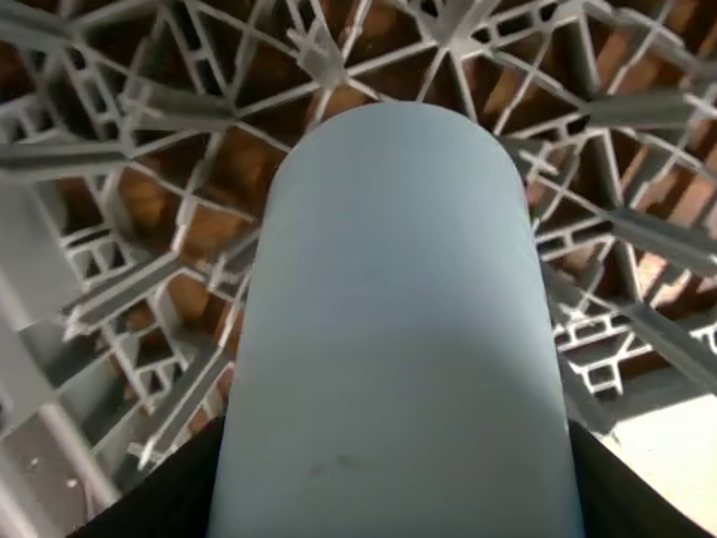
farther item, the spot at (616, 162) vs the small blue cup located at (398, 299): spot at (616, 162)
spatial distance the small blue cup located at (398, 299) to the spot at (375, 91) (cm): 16
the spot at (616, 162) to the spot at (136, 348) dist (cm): 26
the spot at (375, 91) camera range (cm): 22
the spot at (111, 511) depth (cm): 6
